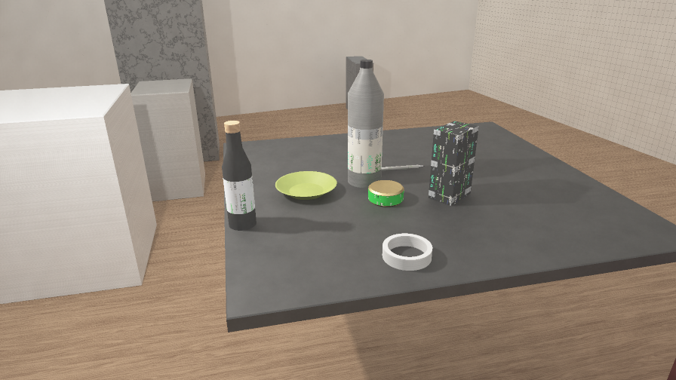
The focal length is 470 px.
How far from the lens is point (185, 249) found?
2.217 meters

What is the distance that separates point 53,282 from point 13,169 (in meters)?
0.489

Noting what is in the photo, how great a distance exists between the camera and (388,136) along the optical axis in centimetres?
157.0

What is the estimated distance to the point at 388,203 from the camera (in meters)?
1.097

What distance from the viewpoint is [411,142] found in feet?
4.969

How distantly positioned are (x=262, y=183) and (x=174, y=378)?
2.510ft

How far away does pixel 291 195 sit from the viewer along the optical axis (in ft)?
3.646

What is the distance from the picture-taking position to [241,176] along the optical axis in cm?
96.1

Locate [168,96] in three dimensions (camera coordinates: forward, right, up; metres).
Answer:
(2.457, -0.883, 0.486)

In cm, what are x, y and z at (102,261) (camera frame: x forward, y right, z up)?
(188.3, -93.9, -28.5)

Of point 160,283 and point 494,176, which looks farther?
point 160,283

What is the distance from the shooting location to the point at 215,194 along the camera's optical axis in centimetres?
276.2

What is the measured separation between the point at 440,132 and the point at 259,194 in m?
0.463

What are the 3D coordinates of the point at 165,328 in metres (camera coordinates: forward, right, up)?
(1.734, -0.635, -0.510)

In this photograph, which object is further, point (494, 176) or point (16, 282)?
point (16, 282)

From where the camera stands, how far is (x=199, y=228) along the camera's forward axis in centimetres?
239.6

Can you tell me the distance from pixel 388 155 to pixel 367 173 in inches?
9.52

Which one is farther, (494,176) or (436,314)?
(436,314)

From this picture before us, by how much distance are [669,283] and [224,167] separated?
194.2cm

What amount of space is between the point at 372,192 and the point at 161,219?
172.6 cm

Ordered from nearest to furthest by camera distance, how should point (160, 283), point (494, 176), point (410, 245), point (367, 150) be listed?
1. point (410, 245)
2. point (367, 150)
3. point (494, 176)
4. point (160, 283)

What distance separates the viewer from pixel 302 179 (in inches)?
48.36

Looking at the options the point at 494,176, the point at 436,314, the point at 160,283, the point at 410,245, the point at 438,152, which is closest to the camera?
the point at 410,245
